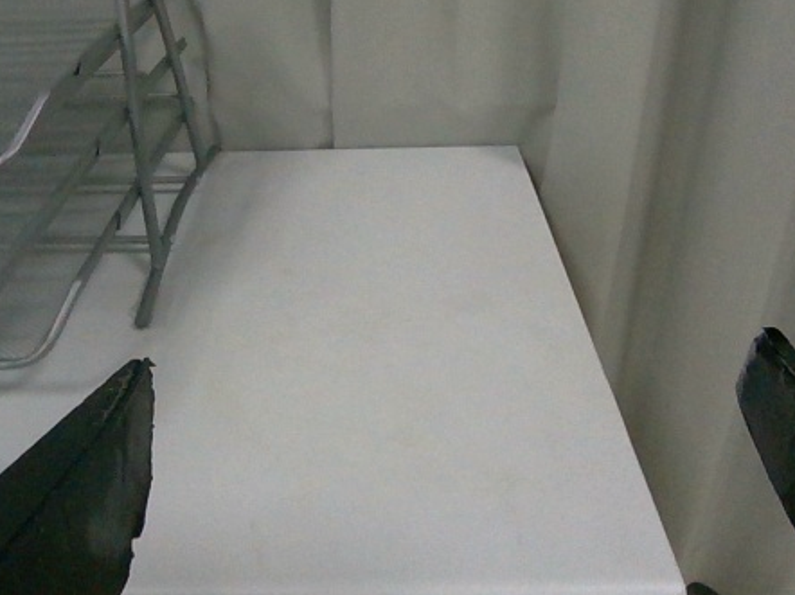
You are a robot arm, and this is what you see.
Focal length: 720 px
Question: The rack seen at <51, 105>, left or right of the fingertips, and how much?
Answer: Left by 17.8 cm.

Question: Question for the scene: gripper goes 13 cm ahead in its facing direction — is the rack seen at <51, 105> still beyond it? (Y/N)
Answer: Y.

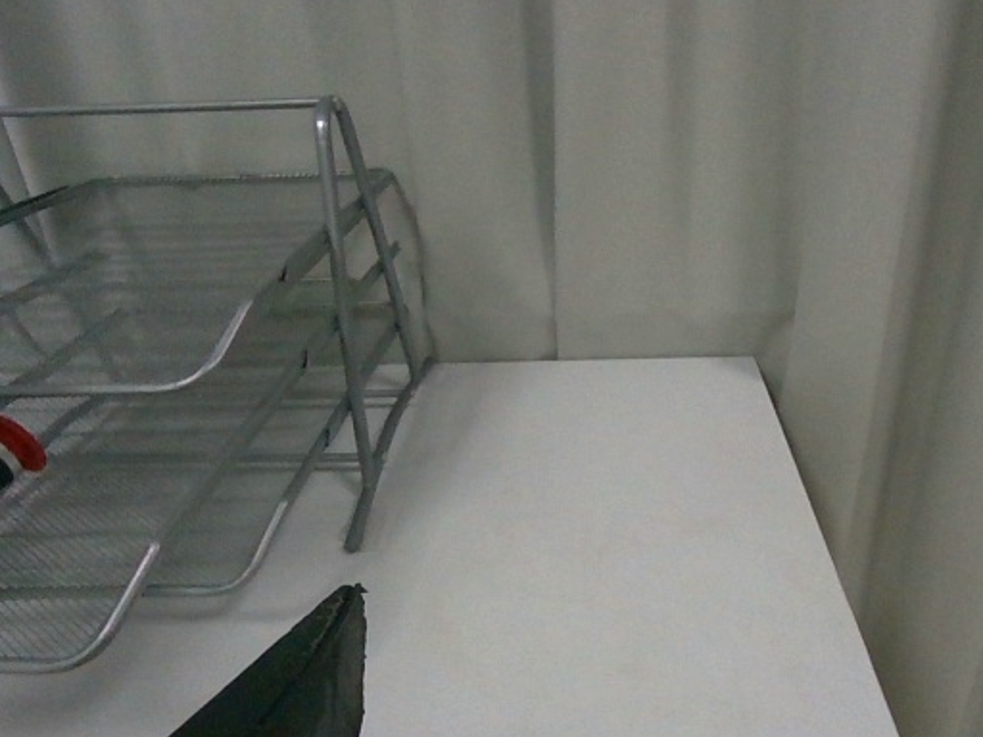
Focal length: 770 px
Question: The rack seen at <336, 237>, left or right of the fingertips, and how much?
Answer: Left by 16.8 cm.

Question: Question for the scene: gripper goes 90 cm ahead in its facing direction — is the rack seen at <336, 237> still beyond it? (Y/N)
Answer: N.

